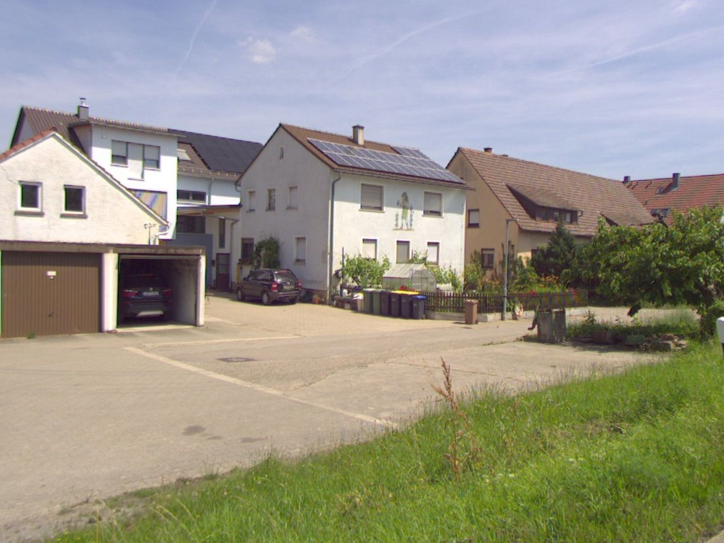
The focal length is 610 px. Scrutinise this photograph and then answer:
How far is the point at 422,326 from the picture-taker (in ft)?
74.3

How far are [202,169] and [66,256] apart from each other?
2294cm

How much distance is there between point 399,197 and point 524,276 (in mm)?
8214

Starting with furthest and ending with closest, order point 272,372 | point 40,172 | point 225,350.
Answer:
1. point 40,172
2. point 225,350
3. point 272,372

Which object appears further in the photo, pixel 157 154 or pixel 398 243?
pixel 157 154

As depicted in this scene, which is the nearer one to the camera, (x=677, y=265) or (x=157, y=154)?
(x=677, y=265)

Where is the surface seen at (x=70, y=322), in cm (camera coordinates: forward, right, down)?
(1688, -813, 138)

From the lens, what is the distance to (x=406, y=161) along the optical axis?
35852 millimetres

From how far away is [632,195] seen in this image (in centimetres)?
5891

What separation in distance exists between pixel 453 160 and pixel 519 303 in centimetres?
2118

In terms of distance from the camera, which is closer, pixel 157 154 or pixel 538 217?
pixel 157 154

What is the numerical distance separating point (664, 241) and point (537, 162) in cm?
3596

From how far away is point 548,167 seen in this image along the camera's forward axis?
51607mm

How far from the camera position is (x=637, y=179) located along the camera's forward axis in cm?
7272

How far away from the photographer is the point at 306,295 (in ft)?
103

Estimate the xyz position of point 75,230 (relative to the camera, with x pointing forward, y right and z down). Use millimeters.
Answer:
(22413, -10601, -1481)

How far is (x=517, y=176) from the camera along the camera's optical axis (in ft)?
152

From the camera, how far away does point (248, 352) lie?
15.0m

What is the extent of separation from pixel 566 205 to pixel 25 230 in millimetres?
35734

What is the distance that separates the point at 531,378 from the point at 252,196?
27313mm

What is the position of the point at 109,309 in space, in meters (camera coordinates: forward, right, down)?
(17.45, -7.27, 1.04)

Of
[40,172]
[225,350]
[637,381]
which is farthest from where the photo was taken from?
[40,172]

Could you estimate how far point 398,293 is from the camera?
84.1 ft
